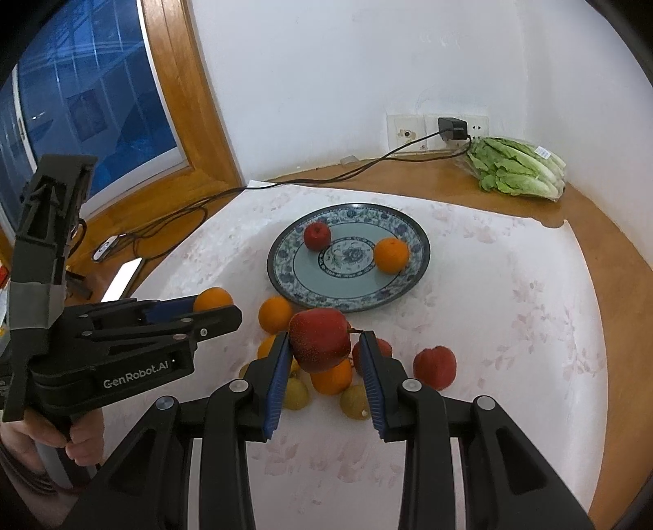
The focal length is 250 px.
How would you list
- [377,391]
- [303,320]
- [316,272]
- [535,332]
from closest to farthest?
[377,391] → [303,320] → [535,332] → [316,272]

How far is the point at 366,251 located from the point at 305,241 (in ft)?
0.226

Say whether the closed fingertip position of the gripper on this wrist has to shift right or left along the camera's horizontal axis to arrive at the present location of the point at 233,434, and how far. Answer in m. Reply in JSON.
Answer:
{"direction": "left", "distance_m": 0.025}

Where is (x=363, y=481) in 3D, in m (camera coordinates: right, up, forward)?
(0.025, -0.139, 0.126)

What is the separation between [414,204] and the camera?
1.120 ft

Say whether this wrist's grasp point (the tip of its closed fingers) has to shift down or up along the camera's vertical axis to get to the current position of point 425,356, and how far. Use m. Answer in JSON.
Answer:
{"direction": "down", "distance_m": 0.020}

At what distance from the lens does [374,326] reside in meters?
0.214

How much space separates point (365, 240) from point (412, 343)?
13.9cm

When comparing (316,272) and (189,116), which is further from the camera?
(189,116)

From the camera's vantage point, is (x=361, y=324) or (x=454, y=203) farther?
(x=454, y=203)

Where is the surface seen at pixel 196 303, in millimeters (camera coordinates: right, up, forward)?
(-96, -21, 170)

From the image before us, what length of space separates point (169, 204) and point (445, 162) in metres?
0.620

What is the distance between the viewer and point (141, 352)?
0.080 meters

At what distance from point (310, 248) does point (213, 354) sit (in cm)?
15.6

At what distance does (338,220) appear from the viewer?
0.323 meters

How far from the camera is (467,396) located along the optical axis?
15.1 cm

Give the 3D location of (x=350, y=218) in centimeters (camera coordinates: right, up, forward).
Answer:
(3.2, 7.3, 32.1)

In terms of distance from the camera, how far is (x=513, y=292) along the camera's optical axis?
0.660 feet

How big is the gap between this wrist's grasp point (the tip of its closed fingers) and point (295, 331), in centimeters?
2.7

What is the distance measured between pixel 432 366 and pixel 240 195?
44.6cm

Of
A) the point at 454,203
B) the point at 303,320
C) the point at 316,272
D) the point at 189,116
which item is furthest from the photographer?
the point at 189,116

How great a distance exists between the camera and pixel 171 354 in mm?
92

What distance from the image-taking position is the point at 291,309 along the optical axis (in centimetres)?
22.2

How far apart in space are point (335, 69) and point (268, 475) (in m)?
0.589

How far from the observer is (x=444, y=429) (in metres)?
0.053

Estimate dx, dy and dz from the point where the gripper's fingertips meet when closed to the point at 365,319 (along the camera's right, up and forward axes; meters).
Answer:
(0.034, -0.003, 0.092)
